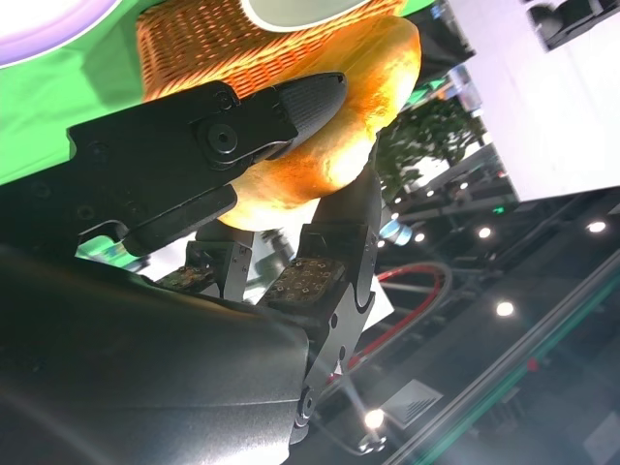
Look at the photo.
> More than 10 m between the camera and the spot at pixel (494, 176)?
no
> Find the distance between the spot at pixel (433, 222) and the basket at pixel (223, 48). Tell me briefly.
Somewhere around 5.60 m.
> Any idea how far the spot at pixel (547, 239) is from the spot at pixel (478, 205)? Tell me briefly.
About 1.07 m, straight-line.
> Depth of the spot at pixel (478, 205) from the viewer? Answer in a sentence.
I'd say 5.41 m.
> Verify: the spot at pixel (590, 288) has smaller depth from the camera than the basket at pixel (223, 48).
no
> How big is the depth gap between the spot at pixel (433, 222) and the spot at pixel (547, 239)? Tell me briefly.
Looks like 0.98 m.
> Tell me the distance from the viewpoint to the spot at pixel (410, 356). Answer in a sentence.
I'd say 4.13 m.
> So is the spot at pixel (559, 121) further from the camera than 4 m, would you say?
no
